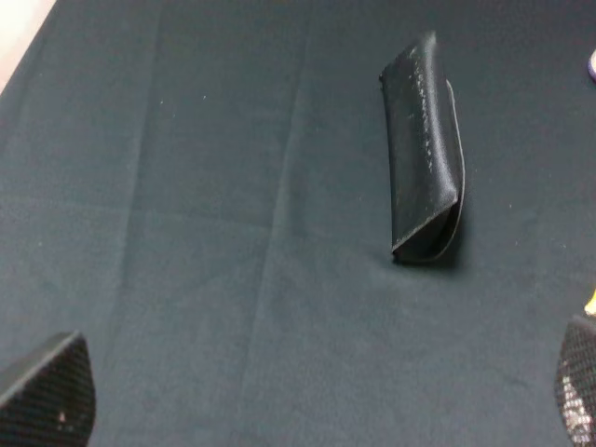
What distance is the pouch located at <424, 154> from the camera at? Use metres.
Its depth is about 0.394 metres.
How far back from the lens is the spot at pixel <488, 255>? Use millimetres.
It's 433 millimetres away.
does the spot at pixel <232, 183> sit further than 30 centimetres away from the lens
Yes
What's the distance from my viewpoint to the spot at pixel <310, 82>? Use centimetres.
Maybe 50.5 centimetres.
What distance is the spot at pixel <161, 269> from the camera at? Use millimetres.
397 millimetres from the camera.
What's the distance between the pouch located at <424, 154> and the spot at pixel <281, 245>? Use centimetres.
12.1 centimetres or so.
